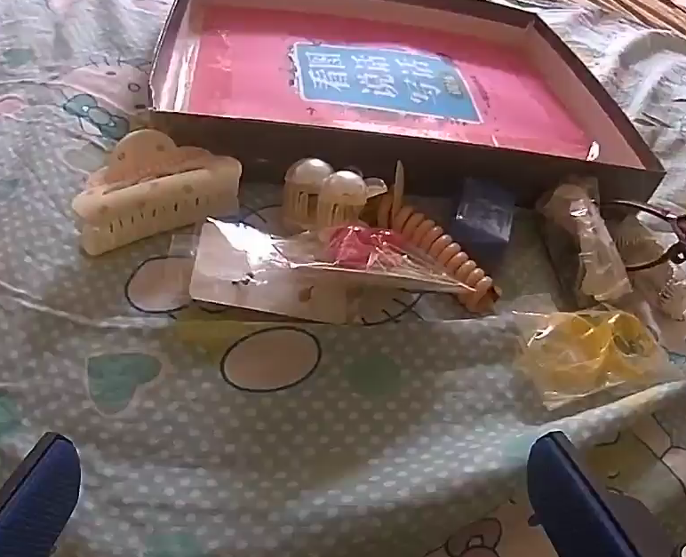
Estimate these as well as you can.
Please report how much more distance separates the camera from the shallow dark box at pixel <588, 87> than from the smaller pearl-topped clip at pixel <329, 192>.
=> 146 mm
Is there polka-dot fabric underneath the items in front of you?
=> Yes, the items are lying on fabric with a polka-dot pattern.
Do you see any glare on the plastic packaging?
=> Yes, bright light is reflecting off some of the clear plastic packaging.
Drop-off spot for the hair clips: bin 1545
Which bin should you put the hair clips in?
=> Bin 1545
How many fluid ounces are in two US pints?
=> Two US pints contain 32 US fluid ounces.
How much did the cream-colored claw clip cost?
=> I can't tell what the claw clip cost from a photo.
